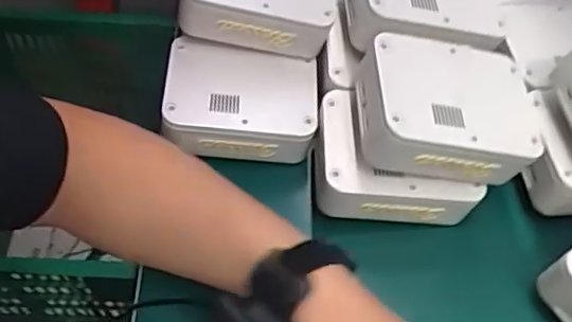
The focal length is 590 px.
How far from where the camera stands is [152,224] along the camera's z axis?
1.334ft

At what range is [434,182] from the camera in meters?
0.453

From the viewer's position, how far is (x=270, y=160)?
515 millimetres

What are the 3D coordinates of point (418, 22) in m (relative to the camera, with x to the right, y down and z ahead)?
(0.106, -0.110, 0.471)

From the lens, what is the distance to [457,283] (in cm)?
46.6

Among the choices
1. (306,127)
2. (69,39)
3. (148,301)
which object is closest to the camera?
(148,301)

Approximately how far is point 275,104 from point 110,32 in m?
0.626

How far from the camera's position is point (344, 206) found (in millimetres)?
461

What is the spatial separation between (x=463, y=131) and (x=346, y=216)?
0.381ft

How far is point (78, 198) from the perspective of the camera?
0.415 m

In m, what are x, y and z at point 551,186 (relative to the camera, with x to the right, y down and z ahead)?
(0.206, 0.020, 0.458)

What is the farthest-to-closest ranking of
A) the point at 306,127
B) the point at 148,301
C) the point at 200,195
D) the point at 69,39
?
1. the point at 69,39
2. the point at 306,127
3. the point at 148,301
4. the point at 200,195

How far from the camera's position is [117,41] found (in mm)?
1024

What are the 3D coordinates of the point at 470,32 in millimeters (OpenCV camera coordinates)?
(151, -105, 482)

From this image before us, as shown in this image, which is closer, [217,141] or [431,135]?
[431,135]

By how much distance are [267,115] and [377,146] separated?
0.390 feet

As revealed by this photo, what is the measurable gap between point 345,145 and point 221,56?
0.138m

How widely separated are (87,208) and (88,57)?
2.286 ft

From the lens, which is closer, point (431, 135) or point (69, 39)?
point (431, 135)

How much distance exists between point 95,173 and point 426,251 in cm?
26.1

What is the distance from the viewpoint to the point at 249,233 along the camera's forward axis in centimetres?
38.5

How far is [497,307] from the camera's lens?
1.506 feet

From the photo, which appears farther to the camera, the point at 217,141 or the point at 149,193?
the point at 217,141
